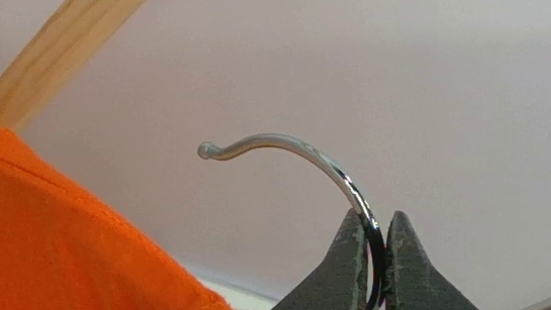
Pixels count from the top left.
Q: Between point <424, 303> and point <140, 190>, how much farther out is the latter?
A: 0.529m
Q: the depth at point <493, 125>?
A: 0.547m
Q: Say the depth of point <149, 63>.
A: 0.496m
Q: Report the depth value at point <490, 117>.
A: 0.537m
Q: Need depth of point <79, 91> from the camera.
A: 0.521m
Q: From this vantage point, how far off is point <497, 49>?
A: 0.478m
